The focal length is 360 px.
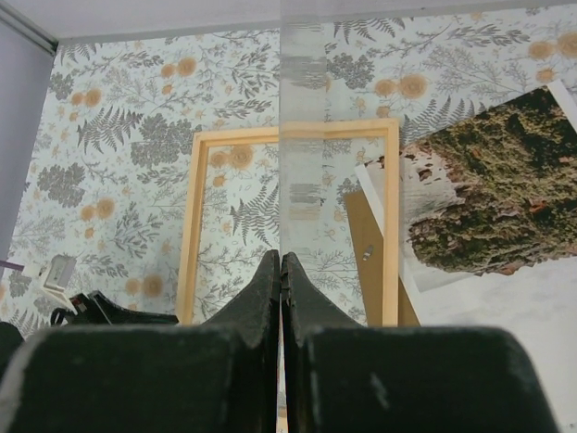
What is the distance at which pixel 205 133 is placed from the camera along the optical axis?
0.628 meters

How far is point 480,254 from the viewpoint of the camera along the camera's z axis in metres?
0.480

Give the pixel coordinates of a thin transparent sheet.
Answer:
(301,179)

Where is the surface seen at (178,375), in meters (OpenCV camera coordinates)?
(-0.010, 0.014, 0.031)

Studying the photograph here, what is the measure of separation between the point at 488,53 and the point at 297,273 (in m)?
0.565

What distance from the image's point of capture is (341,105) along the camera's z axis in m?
0.576

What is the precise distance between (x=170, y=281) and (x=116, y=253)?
126 mm

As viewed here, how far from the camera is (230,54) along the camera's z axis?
2.143 ft

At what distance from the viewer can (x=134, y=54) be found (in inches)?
28.24

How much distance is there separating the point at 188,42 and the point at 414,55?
0.414 meters

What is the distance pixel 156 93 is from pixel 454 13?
0.526 metres

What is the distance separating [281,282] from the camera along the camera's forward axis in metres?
0.110

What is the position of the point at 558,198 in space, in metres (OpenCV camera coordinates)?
(0.348, -0.023, 0.467)

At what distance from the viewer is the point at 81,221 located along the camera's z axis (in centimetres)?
67.8

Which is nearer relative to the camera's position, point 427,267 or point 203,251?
point 427,267

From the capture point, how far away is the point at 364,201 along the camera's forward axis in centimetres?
53.6

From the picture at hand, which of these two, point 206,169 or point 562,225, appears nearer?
point 562,225
